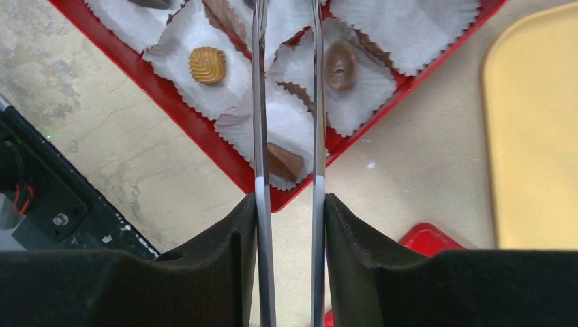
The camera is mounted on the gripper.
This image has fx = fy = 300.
[request] distance camera the point at x=332, y=157
Reply in plain English.
[reply] Close to 21.4 cm.
[request] Which has the lower depth value, the point at x=350, y=283 or the point at x=423, y=100? Reply in plain English.
[reply] The point at x=350, y=283 is in front.
[request] The point at x=294, y=129 or the point at x=91, y=108: which one is farther away from the camera? Reply in plain English.
[reply] The point at x=91, y=108 sits farther back.
[request] How far off is the point at x=91, y=108 from the point at x=552, y=132? Reply in plain English.
[reply] Somewhere around 39.7 cm.
